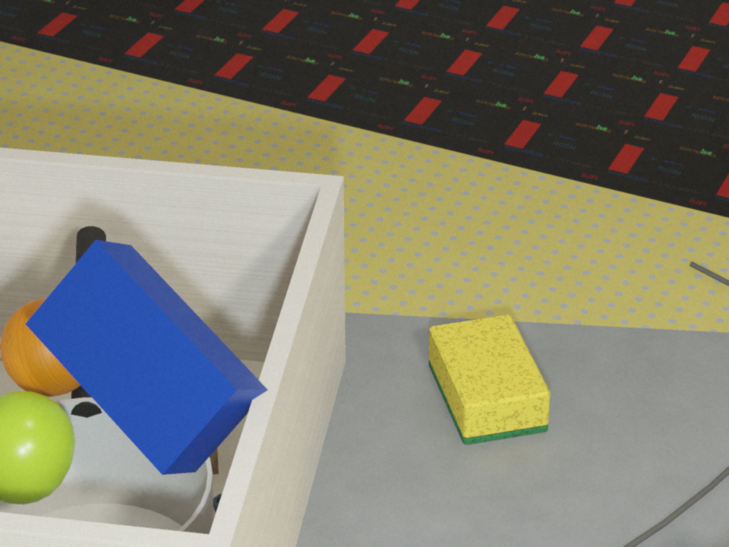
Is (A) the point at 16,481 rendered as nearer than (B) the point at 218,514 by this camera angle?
No

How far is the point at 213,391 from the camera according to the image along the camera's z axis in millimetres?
1252

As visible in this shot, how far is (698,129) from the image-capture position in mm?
3052

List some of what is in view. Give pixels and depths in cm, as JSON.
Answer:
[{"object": "sponge", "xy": [488, 380], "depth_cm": 151.0}]

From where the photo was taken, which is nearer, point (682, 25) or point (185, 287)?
point (185, 287)

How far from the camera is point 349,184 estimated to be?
70.69 inches

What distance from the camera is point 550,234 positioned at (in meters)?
1.73

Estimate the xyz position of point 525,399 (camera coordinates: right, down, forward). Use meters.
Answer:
(0.117, 0.092, 1.496)

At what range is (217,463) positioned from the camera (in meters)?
1.47

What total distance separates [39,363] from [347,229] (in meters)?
0.44

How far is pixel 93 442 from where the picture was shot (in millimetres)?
1417

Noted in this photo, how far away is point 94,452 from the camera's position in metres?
1.42

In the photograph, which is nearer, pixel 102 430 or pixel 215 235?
pixel 102 430

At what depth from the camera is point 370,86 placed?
3.16m

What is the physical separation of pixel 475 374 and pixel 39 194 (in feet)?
1.15

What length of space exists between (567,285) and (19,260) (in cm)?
44.1

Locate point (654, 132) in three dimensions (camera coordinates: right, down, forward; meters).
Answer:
(0.430, -0.208, 3.046)

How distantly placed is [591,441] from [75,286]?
42.8 cm
